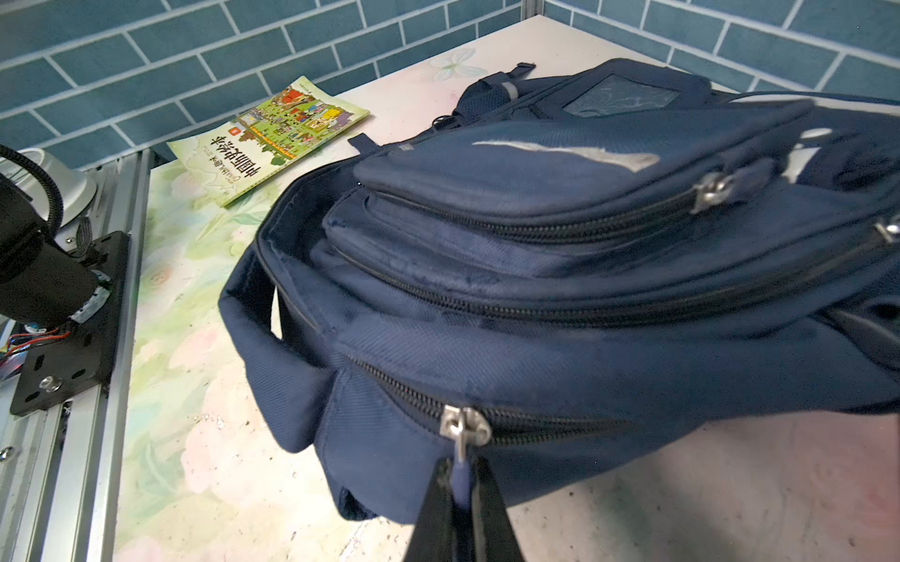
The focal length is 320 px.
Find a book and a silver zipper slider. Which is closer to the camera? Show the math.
Book: pixel (232, 157), depth ≈ 45.3 cm
Silver zipper slider: pixel (454, 428), depth ≈ 8.5 cm
Comparison: 8.5 < 45.3
Closer to the camera: silver zipper slider
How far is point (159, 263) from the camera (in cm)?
35.5
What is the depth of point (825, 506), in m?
0.17
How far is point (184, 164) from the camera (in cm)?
44.8
